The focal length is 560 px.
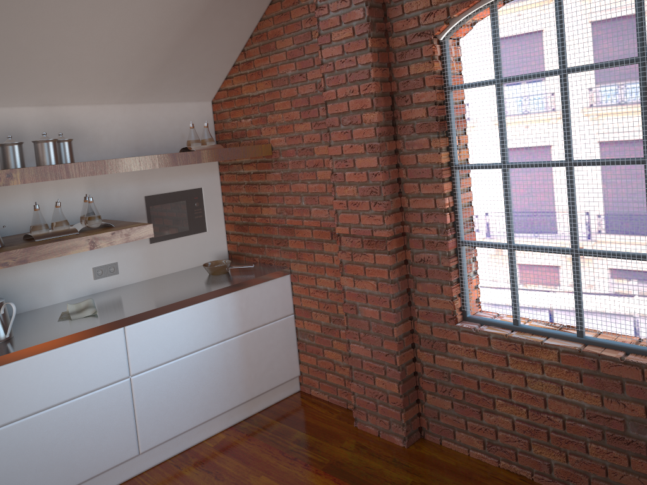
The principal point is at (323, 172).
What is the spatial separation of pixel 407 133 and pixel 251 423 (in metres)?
2.04

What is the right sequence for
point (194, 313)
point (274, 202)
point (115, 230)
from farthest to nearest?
point (274, 202) → point (194, 313) → point (115, 230)

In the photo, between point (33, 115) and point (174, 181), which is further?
point (174, 181)

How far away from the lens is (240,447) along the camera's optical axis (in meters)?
3.18

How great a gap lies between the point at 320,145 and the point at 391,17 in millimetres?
908

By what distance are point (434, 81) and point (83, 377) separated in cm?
231

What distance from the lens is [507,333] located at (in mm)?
2683

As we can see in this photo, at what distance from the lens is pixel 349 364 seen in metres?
3.25

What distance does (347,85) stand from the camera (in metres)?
3.04

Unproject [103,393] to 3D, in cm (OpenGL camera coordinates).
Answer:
(-113, -114, -287)

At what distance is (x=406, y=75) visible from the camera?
290 centimetres

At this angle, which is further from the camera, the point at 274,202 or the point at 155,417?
the point at 274,202

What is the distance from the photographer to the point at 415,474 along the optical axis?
278 centimetres

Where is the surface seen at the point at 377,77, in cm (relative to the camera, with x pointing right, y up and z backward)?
(28, 50, -292)

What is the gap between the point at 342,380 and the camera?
3512 millimetres

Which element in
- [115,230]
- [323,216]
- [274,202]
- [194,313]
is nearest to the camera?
[115,230]

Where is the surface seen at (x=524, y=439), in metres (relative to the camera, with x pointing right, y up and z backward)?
(0.96, -1.28, -2.66)

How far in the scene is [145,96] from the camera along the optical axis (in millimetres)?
3757

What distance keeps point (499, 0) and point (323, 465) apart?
2.51 m

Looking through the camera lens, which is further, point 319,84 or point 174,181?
point 174,181

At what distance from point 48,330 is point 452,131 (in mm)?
2307

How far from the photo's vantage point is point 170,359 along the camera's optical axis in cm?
313

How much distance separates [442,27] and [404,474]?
2.23m
